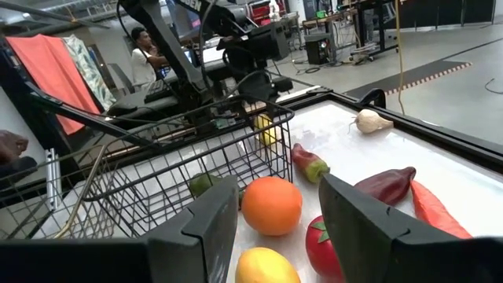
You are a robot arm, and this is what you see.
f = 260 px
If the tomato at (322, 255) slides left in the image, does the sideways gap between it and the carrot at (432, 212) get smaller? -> no
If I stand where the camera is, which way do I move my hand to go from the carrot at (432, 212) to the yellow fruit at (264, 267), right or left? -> left
